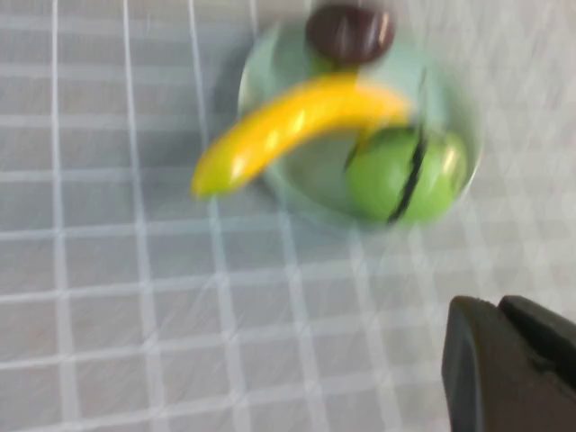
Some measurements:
The estimated depth of pixel (127, 135) from the camera is 379 mm.
The camera sees pixel (234, 343) at a depth of 350 mm.
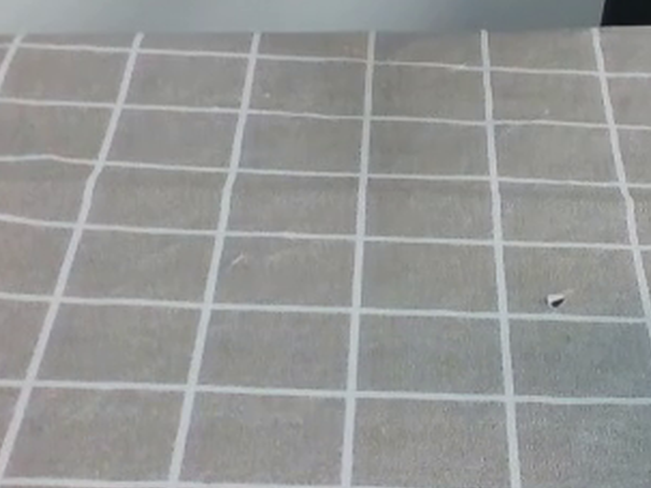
The estimated depth of pixel (353, 297) from the camera is 441 mm.
The camera sees pixel (65, 231) at a depth of 472 mm.
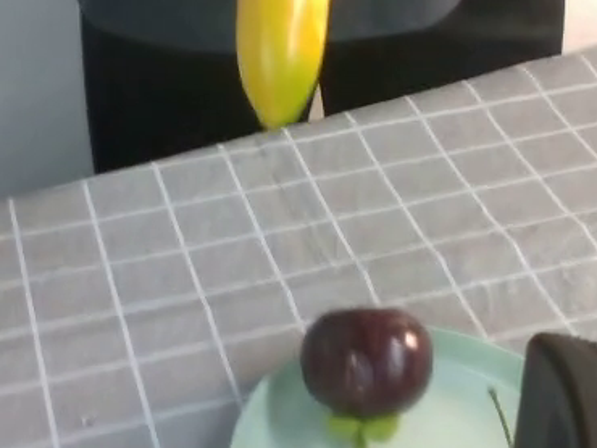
The estimated depth of pixel (281, 74) from the camera is 351 mm.
The camera sees pixel (83, 160) at a depth of 987 mm.
